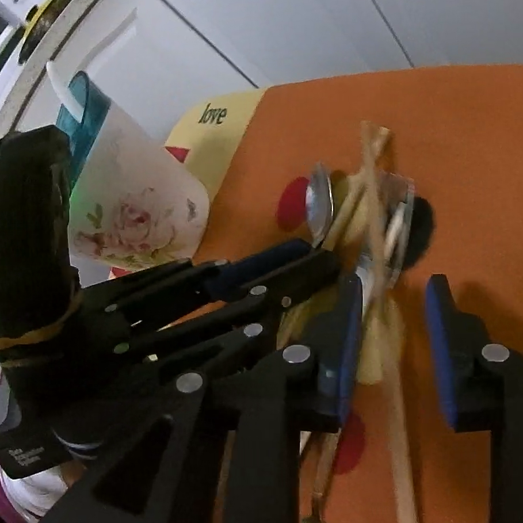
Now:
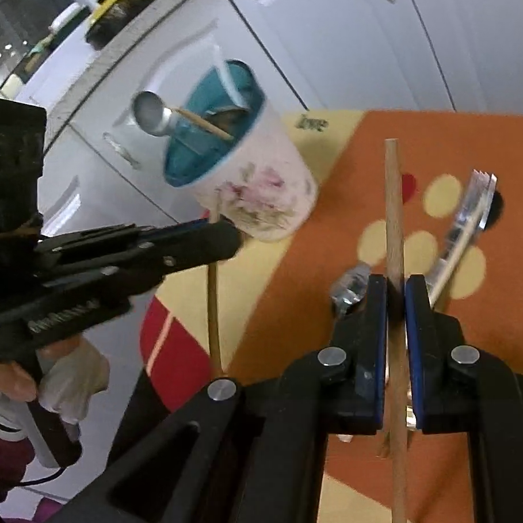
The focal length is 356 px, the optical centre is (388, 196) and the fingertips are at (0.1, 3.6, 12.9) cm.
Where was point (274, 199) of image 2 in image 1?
[145, 237]
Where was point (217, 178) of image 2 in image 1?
[72, 228]
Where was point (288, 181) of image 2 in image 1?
[157, 211]
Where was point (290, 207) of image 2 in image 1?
[169, 241]
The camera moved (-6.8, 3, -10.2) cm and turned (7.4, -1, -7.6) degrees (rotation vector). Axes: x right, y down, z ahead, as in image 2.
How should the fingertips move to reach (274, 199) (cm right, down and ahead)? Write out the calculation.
Same point in image 1: (145, 237)
Lens distortion: too large to triangulate
Depth: about 30.6 cm
Right of the camera: about -10.1 cm
Down from the camera: about 0.3 cm
From the fingertips = (right, down, depth) - fingertips = (-10.1, 0.3, 30.6) - (0.1, 3.6, 12.9) = (-10.2, -3.3, 17.7) cm
Between the fingers? no
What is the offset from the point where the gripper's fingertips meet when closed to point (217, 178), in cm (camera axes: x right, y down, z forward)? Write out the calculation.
Same point in image 1: (72, 228)
Lens distortion: too large to triangulate
Depth: about 25.7 cm
Right of the camera: about -13.5 cm
Down from the camera: about -1.4 cm
From the fingertips = (right, down, depth) - fingertips = (-13.5, -1.4, 25.7) - (0.1, 3.6, 12.9) = (-13.6, -5.0, 12.8) cm
Between the fingers? no
